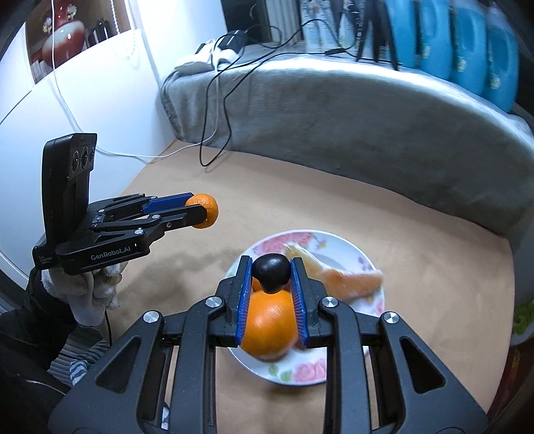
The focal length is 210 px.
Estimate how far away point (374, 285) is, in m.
0.178
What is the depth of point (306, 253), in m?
0.192
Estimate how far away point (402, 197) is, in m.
0.293
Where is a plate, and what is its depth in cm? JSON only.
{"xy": [301, 367], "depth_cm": 15.5}
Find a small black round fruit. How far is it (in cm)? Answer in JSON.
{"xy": [271, 268], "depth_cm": 11.0}
